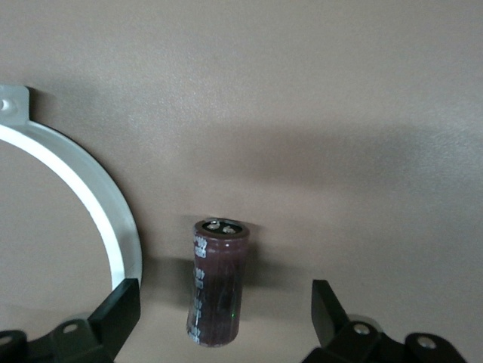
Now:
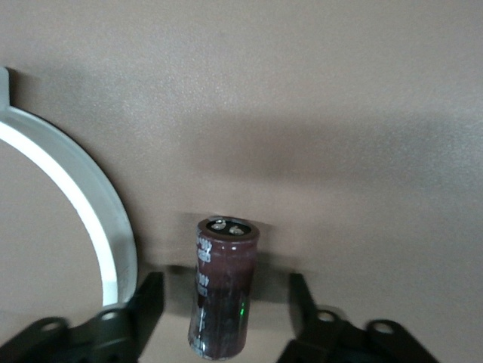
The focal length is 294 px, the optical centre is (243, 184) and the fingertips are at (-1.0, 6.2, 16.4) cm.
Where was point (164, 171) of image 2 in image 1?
[164, 177]
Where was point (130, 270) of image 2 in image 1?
[135, 267]
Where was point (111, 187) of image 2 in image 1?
[118, 192]
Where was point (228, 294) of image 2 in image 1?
[222, 286]
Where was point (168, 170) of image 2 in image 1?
[168, 177]
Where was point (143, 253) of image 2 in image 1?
[148, 251]
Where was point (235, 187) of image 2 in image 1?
[228, 192]
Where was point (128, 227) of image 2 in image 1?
[134, 228]
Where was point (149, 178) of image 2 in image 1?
[151, 184]
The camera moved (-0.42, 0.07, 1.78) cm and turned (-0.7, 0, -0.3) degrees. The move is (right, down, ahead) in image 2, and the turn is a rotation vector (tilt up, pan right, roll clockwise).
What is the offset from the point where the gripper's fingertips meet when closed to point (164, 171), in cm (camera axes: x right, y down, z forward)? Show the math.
Match in image 1: (164, 177)
Lens distortion: small
Without the rotation = (164, 177) rotated by (0.7, 0, 0.3) degrees = (164, 173)
Disparity in y = 173 − 171 = 2 px, too small to triangulate
Depth by eye ≈ 14.7 cm
Right of the camera = (x − centre x) × depth / focal length = (164 − 243) × 14.7 / 294 = -3.9 cm
Down from the camera = (y − centre y) × depth / focal length = (171 − 184) × 14.7 / 294 = -0.7 cm
Offset = (right, down, depth) − fingertips = (-3.9, -0.7, 14.7) − (-1.0, 6.2, 16.4) = (-2.9, -6.9, -1.7) cm
Between the fingers? no
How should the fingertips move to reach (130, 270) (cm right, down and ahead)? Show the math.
Match in image 1: (135, 267)
Lens distortion: small
Without the rotation = (135, 267) rotated by (0.7, 0, 0.3) degrees = (135, 263)
Disparity in y = 263 − 270 = -7 px, too small to triangulate
Depth by eye ≈ 14.8 cm
Right of the camera = (x − centre x) × depth / focal length = (130 − 243) × 14.8 / 294 = -5.7 cm
Down from the camera = (y − centre y) × depth / focal length = (270 − 184) × 14.8 / 294 = 4.3 cm
Offset = (right, down, depth) − fingertips = (-5.7, 4.3, 14.8) − (-1.0, 6.2, 16.4) = (-4.7, -1.9, -1.6) cm
Between the fingers? no
